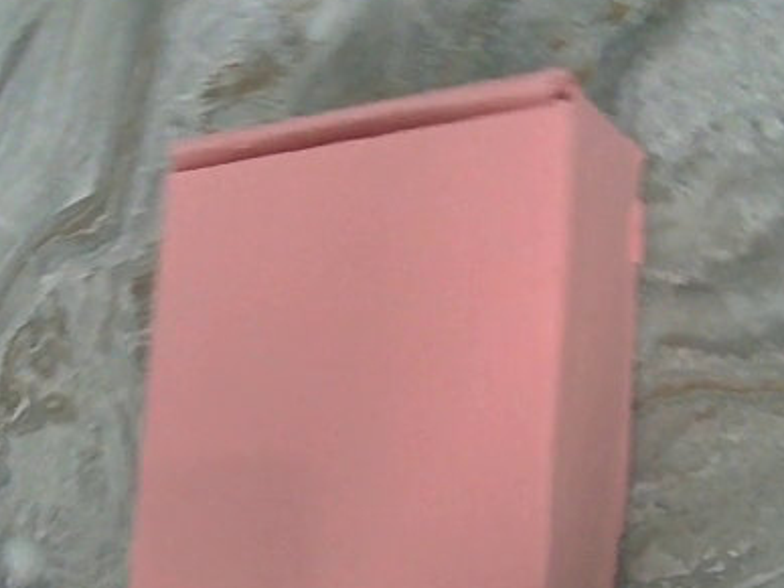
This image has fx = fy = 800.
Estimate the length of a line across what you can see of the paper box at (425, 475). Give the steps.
True span: about 11.0 cm
Edges: (141, 450), (626, 494)
Span in the image = sqrt((626 - 141)^2 + (494 - 450)^2) = 487 px
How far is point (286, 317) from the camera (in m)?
0.170
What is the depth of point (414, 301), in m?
0.153
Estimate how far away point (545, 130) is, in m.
0.141
